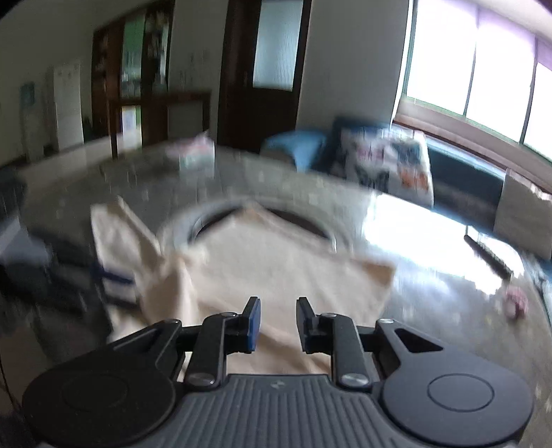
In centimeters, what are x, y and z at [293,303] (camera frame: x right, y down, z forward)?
(2.2, 9.8, 31.5)

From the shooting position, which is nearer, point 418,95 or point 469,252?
point 469,252

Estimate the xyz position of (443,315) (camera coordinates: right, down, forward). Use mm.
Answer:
(249, 132, 311)

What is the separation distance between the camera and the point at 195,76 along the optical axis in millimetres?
2625

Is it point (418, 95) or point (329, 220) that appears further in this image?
point (418, 95)

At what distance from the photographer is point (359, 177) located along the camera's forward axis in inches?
61.55

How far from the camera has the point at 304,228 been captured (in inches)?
18.84

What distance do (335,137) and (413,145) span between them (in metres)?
0.61

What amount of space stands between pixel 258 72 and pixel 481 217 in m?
2.64

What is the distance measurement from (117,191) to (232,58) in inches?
101.17

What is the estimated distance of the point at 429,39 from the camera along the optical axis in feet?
6.12

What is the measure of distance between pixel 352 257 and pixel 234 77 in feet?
9.27

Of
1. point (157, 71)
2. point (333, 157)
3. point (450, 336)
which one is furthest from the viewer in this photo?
point (157, 71)

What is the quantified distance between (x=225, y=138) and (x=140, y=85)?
1726 mm

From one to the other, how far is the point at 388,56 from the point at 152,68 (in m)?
3.09

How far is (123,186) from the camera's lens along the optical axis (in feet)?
1.83

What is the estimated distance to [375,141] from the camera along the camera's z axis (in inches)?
64.08

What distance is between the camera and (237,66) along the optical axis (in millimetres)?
2535

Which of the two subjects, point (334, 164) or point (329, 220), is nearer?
point (329, 220)

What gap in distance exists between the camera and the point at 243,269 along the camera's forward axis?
0.36 metres

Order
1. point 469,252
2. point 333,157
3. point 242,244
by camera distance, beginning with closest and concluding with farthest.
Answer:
point 242,244 < point 469,252 < point 333,157

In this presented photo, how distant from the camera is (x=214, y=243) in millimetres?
405

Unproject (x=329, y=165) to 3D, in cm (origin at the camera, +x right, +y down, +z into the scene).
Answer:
(38.2, -42.9, 184.1)
